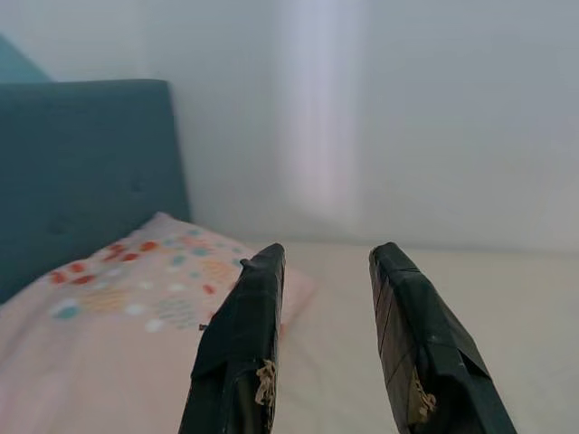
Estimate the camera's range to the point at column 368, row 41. Roughly 31.6 inches
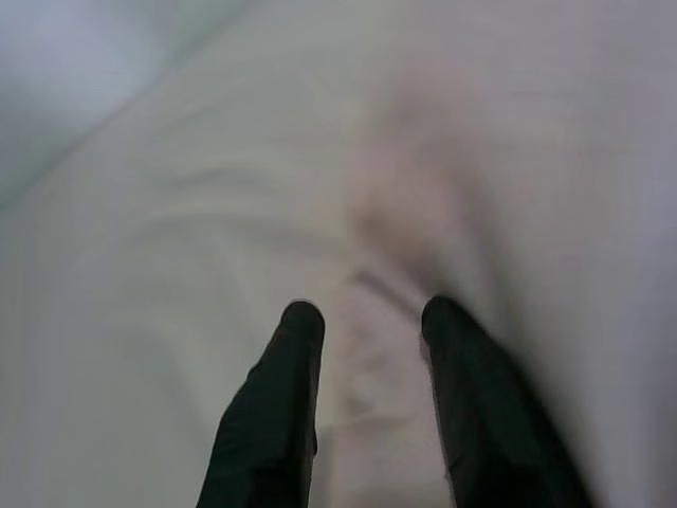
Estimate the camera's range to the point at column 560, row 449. Roughly 2.6 inches
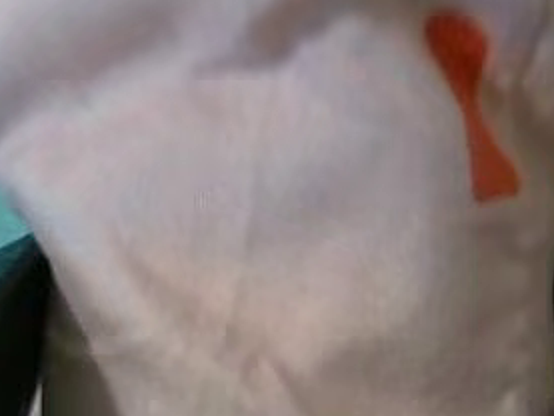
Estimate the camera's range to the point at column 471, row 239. Roughly 2.9 inches
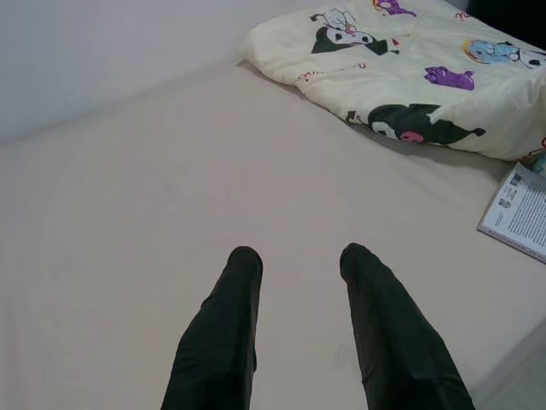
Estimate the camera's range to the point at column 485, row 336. Roughly 16.7 inches
